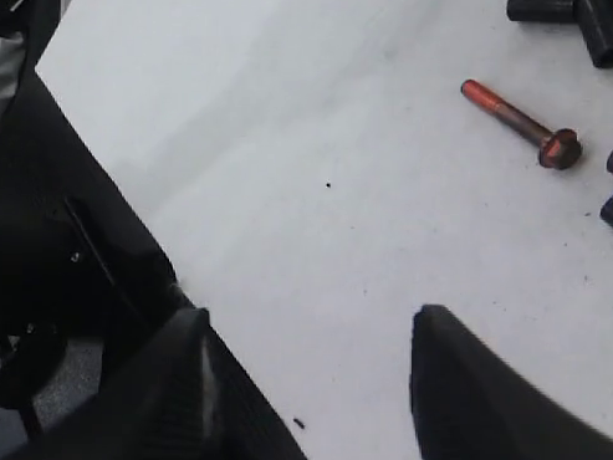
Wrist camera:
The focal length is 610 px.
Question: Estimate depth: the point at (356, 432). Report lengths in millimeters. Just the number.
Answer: 314

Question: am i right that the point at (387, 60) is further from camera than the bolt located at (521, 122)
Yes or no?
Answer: yes

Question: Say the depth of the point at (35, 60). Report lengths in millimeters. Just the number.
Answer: 1442

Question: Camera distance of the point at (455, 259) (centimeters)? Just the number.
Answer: 30.3

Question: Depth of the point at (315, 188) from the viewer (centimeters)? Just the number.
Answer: 37.2

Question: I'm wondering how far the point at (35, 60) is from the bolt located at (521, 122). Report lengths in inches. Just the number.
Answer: 56.0

